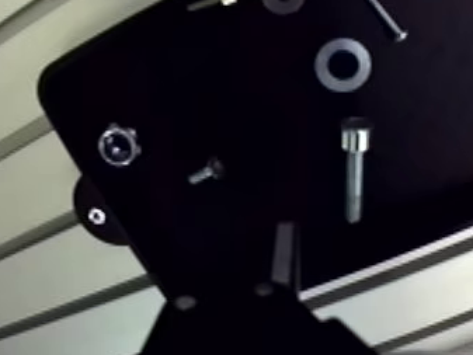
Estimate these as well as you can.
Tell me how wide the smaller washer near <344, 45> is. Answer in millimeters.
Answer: 24 millimeters
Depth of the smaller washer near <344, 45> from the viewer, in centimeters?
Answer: 22.0 centimeters
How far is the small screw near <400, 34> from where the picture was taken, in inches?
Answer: 8.5 inches
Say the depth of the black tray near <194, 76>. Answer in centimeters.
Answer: 22.5 centimeters
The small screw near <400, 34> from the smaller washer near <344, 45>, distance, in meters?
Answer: 0.024 meters
